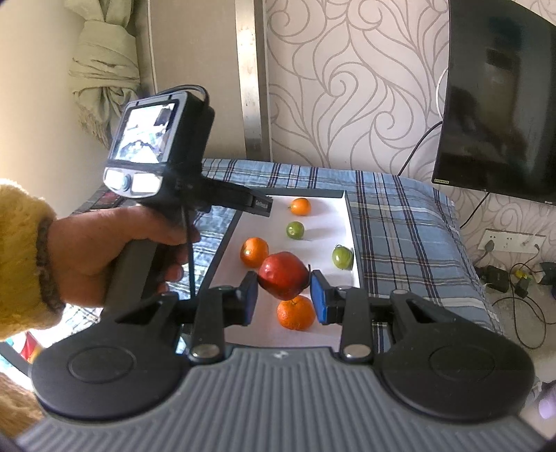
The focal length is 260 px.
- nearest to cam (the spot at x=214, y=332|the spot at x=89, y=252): the spot at x=214, y=332
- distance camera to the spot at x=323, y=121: 0.656 m
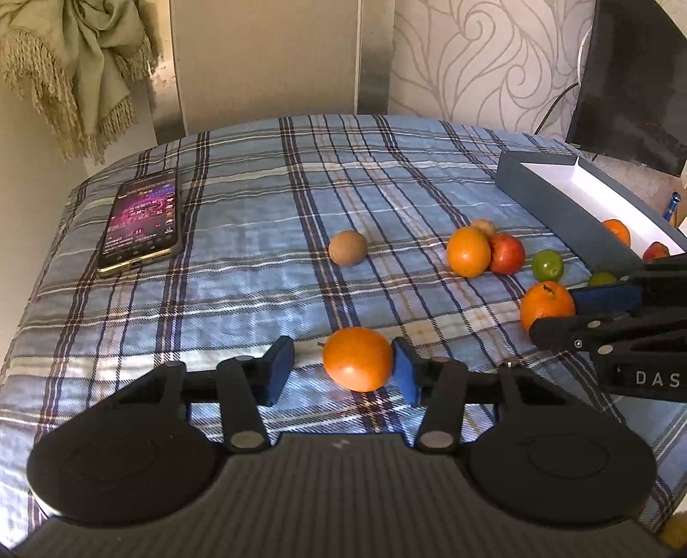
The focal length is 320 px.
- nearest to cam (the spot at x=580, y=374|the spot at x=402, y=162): the spot at x=580, y=374
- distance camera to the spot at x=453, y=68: 0.505 m
